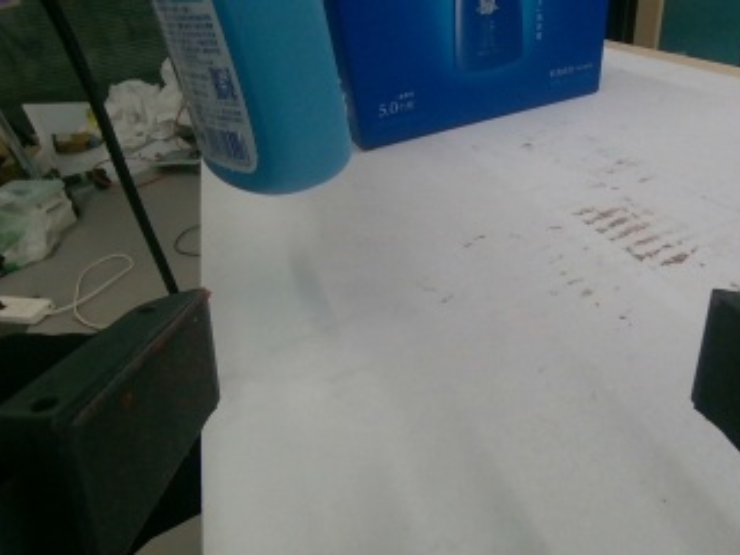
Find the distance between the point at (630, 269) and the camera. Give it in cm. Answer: 26.8 centimeters
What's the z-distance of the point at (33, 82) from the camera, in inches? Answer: 130.9 inches
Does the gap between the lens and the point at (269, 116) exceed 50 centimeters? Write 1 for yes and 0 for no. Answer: 0
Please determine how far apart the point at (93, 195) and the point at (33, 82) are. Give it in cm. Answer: 118.7 centimeters
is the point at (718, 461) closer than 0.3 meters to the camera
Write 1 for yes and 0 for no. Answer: 1
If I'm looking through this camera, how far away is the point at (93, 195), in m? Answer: 2.759 meters
